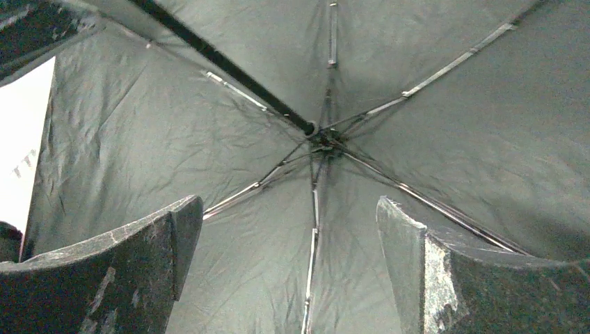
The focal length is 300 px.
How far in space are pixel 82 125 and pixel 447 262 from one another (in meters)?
0.709

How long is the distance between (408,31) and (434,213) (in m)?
0.220

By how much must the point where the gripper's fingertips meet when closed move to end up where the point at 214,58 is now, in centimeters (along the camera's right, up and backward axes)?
(-5.1, 9.0, -5.0)

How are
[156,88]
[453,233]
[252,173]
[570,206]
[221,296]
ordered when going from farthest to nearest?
[156,88] → [252,173] → [221,296] → [570,206] → [453,233]

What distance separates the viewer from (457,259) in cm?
7.4

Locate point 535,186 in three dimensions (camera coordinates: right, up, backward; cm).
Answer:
(24.9, -2.2, -31.7)

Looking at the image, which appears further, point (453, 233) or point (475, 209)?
point (475, 209)

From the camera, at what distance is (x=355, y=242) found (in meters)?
0.356

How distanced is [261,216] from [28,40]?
0.293 metres

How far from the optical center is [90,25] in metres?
0.189

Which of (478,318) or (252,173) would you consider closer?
(478,318)

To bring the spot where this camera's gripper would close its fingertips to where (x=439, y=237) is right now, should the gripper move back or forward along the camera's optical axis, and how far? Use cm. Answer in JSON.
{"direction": "back", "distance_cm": 6.0}

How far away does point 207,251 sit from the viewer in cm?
41.2

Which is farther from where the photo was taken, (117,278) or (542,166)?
(542,166)

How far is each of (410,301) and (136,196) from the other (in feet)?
1.612

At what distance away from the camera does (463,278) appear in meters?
0.071

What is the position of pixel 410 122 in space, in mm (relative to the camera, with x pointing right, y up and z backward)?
(142, 56, -387)

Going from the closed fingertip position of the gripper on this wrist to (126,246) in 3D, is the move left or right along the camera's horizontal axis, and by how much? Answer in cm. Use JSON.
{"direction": "left", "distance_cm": 4.5}

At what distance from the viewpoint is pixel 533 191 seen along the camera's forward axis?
1.039 feet

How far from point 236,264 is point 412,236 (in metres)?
0.330

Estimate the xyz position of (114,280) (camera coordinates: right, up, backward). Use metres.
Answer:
(-0.050, -0.031, -0.081)

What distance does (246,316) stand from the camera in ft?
1.194

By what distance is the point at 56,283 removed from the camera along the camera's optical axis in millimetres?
62

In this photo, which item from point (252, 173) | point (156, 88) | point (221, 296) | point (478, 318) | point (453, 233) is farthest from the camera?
point (156, 88)

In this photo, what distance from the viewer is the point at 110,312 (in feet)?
0.259

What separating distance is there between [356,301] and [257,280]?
124 mm

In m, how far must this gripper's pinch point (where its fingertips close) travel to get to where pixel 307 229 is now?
0.239
